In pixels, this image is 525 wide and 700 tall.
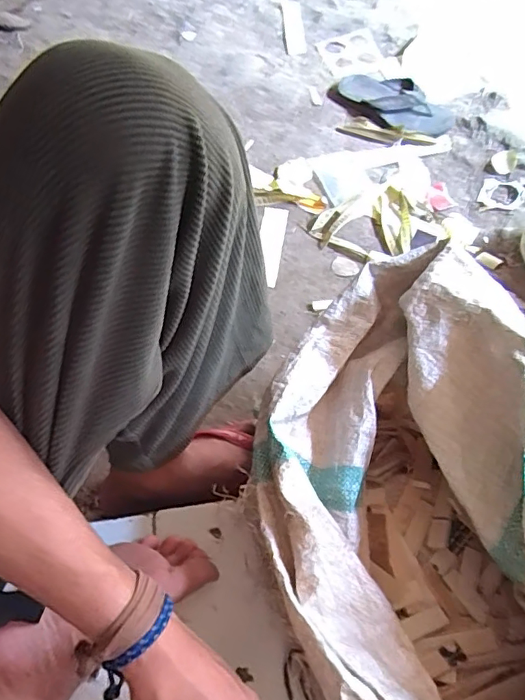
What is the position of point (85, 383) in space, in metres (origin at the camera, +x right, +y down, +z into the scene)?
(-0.107, 0.020, 0.319)

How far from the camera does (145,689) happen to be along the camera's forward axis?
1.072 ft

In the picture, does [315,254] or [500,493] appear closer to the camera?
[500,493]

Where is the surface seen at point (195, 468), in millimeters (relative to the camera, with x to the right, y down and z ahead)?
(-73, 131, 582)

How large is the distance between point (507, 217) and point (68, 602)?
922 millimetres

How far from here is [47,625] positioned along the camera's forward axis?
1.423 ft

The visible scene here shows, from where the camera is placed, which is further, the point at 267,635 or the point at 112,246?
the point at 267,635

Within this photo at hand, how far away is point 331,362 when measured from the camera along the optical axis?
50.8 centimetres

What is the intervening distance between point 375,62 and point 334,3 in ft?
0.686

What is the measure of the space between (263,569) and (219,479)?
120 millimetres

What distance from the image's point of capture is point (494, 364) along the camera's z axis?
17.01 inches

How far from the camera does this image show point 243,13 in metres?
1.262

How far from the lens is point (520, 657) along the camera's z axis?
45.7 centimetres

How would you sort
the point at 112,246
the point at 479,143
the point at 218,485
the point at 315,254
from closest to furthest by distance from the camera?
the point at 112,246 < the point at 218,485 < the point at 315,254 < the point at 479,143

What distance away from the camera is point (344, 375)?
51.3 centimetres

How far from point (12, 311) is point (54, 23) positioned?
121.1 centimetres

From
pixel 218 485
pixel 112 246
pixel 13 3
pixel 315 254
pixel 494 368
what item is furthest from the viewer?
pixel 13 3

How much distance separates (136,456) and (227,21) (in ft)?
3.847

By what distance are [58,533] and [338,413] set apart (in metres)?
0.265

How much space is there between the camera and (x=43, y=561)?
31.5 cm

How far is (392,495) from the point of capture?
0.558 metres

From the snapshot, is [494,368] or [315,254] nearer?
[494,368]

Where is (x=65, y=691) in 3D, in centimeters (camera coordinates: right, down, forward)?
(-15.7, 27.3, 42.8)
